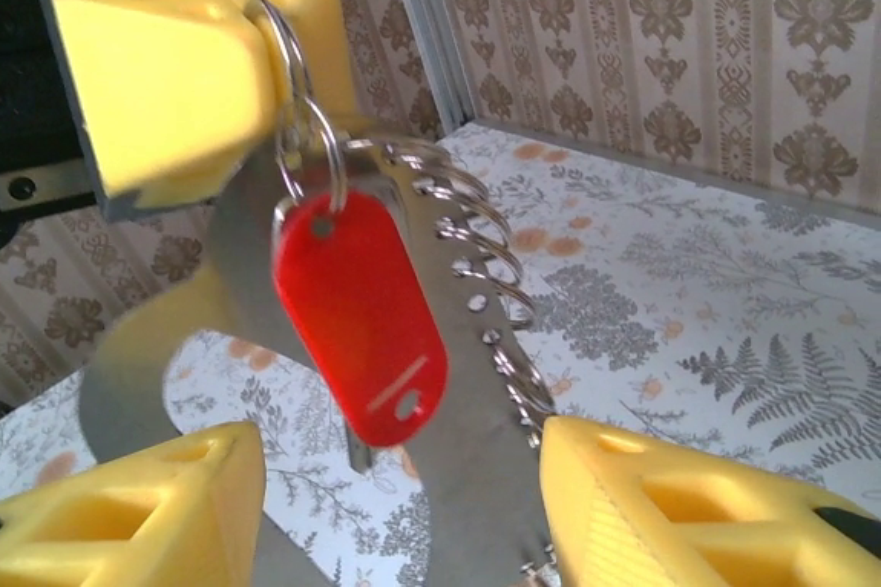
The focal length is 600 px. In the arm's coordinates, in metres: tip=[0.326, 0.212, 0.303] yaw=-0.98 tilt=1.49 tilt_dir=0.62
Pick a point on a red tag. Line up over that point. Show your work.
Red tag: at (348, 287)
Where the gripper would land: (402, 446)
Error right in the picture ≈ 0.001 m
Error up in the picture ≈ 0.005 m
Picture right, in the arm's axes = (cos(yaw), sin(yaw)) = (cos(-0.98), sin(-0.98)) = (0.557, -0.830)
Picture up, in the arm's axes = (-sin(yaw), cos(yaw)) = (0.830, 0.557)
Move = error right × picture right + error up × picture up = 0.001 × (0.557, -0.830) + 0.005 × (0.830, 0.557) = (0.005, 0.002) m
Goal = tip + move = (0.326, 0.212) + (0.005, 0.002) = (0.331, 0.214) m
Distance to move = √(0.005² + 0.002²) = 0.005 m
Lined up before moving (within 0.02 m)? 0.005 < 0.02, so yes
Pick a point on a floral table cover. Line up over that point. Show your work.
Floral table cover: at (725, 337)
Where the gripper would land: (402, 446)
Error right in the picture ≈ 0.163 m
Error up in the picture ≈ 0.265 m
Picture right, in the arm's axes = (cos(yaw), sin(yaw)) = (cos(-0.98), sin(-0.98)) = (0.557, -0.830)
Picture up, in the arm's axes = (-sin(yaw), cos(yaw)) = (0.830, 0.557)
Move = error right × picture right + error up × picture up = 0.163 × (0.557, -0.830) + 0.265 × (0.830, 0.557) = (0.311, 0.012) m
Goal = tip + move = (0.326, 0.212) + (0.311, 0.012) = (0.637, 0.224) m
Distance to move = √(0.311² + 0.012²) = 0.311 m
Lined up before moving (within 0.02 m)? 0.311 ≥ 0.02, so no
